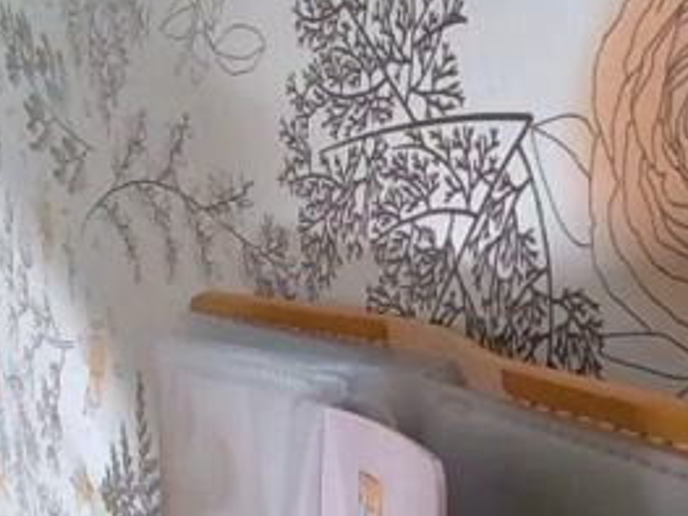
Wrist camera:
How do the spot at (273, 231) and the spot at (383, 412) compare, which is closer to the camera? the spot at (383, 412)
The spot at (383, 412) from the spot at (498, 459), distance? 0.018 metres
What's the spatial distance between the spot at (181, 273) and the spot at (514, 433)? 0.125 metres
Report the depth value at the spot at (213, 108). 0.196 metres
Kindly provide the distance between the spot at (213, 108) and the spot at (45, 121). 0.130 metres
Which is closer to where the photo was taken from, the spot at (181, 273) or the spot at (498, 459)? the spot at (498, 459)
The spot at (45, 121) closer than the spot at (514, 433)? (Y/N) N
